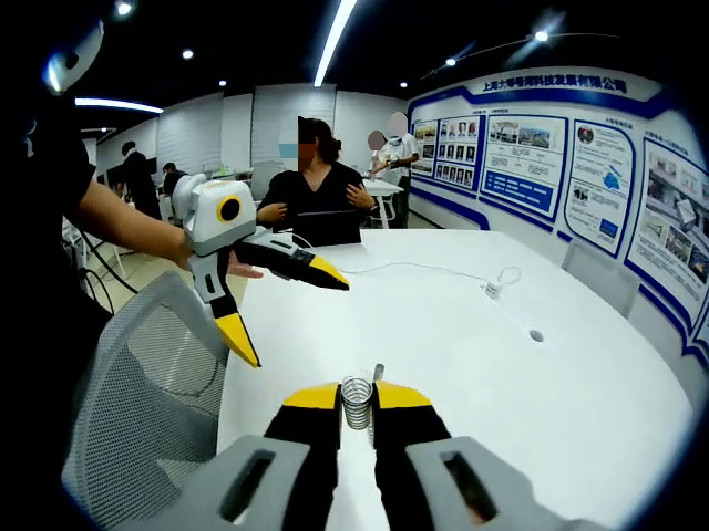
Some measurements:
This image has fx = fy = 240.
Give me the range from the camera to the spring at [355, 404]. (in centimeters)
~10.7cm.
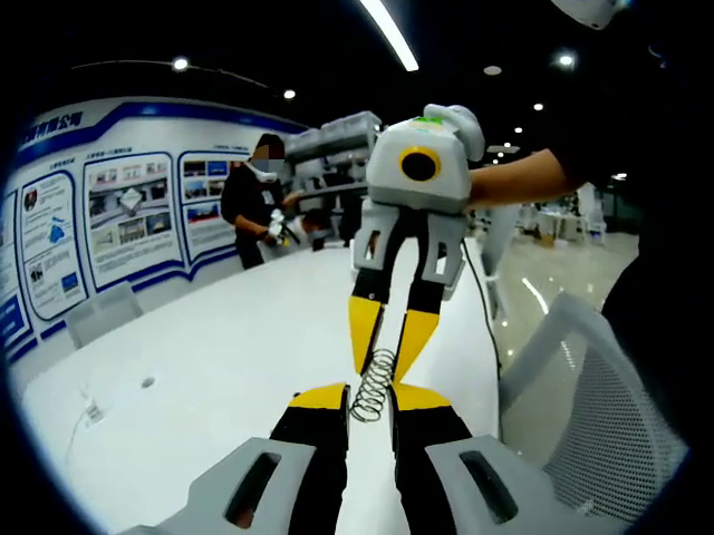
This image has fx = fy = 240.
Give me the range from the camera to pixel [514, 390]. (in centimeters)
~25.9cm.
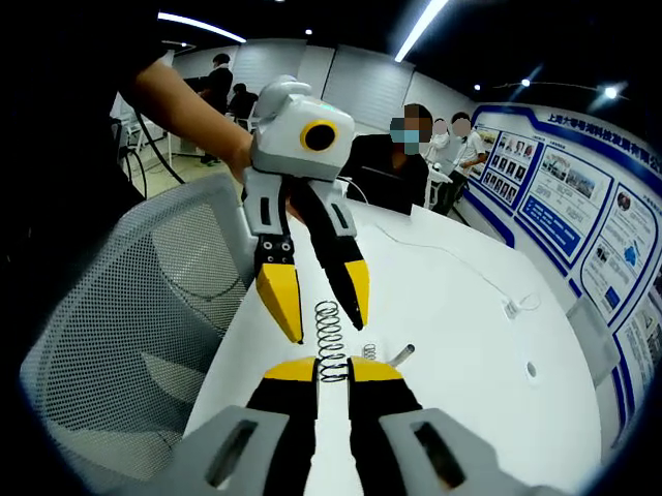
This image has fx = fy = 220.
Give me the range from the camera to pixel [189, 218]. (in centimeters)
~23.2cm.
